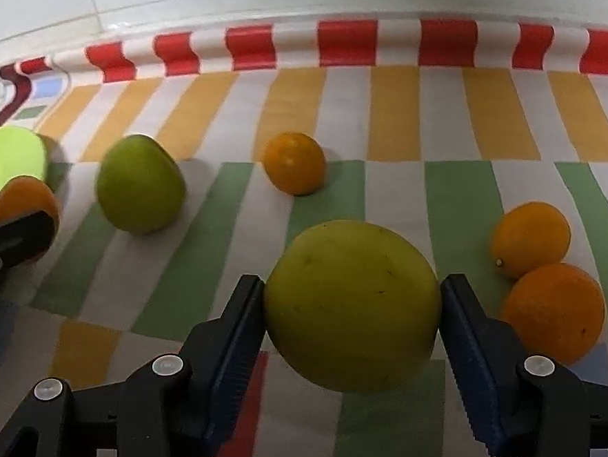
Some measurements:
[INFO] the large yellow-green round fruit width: 4.7 centimetres.
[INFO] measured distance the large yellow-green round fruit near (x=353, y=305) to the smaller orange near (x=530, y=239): 9.7 centimetres.
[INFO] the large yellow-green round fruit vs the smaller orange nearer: The large yellow-green round fruit.
